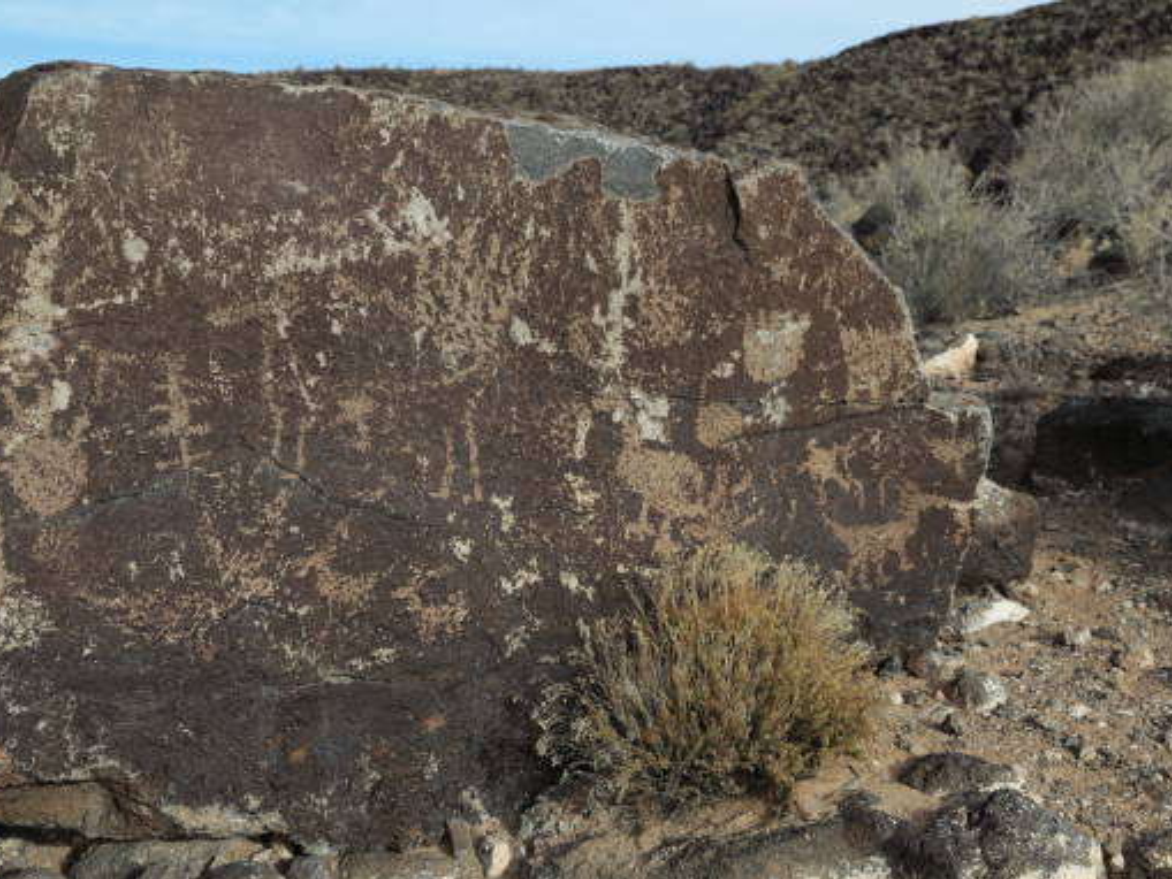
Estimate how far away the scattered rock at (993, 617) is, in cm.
415.2
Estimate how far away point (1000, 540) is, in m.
4.379
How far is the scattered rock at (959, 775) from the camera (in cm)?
310.7
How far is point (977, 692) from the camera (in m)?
3.574
